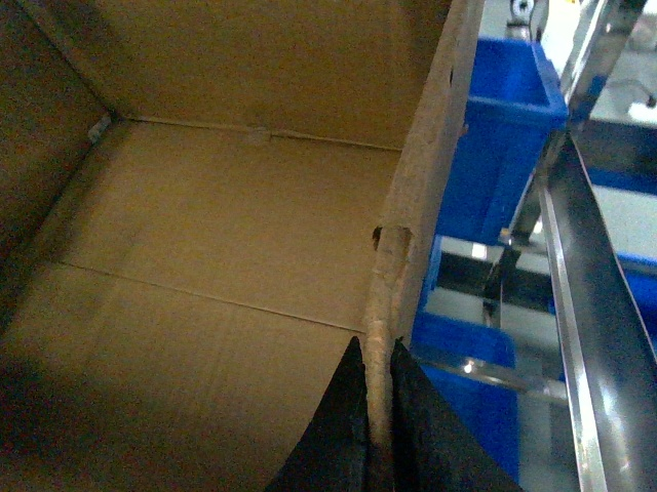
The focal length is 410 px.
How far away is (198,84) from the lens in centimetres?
32.1

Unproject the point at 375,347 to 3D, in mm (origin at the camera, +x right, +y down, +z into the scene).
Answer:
(8, 18, 78)

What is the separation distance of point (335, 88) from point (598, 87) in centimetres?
50.3

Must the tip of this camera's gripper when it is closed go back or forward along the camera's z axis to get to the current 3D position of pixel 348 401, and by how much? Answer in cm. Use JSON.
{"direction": "back", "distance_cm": 2.9}

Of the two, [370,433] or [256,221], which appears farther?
[256,221]

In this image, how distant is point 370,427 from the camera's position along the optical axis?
73 millimetres

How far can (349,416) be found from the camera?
69mm

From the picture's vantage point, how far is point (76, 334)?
0.934ft

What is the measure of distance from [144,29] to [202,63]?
0.141 ft

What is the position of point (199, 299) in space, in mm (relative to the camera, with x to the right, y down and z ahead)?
(-94, 33, 287)

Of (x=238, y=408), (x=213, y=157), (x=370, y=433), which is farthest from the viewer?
(x=213, y=157)

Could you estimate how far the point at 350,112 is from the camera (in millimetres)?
306

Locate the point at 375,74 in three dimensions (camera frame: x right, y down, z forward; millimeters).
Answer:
(27, -119, 273)

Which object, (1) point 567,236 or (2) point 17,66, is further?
(1) point 567,236

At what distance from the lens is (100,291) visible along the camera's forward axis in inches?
11.80

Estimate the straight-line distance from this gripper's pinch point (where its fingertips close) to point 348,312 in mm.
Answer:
179

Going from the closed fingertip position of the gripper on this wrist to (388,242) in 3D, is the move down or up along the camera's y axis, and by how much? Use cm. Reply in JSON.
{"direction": "up", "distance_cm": 2.5}

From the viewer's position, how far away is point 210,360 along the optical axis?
10.44 inches

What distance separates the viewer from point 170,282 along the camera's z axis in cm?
29.7

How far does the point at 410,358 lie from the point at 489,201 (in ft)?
1.345

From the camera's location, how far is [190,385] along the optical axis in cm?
25.9

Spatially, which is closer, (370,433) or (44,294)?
(370,433)

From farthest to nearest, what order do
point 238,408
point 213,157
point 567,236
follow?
point 567,236 > point 213,157 > point 238,408

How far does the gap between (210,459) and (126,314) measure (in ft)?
0.387

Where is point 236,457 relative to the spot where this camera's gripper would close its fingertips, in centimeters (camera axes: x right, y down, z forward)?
(-6.6, 9.9, 13.9)

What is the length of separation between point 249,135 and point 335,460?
327 millimetres

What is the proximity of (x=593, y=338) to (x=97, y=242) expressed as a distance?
46.3cm
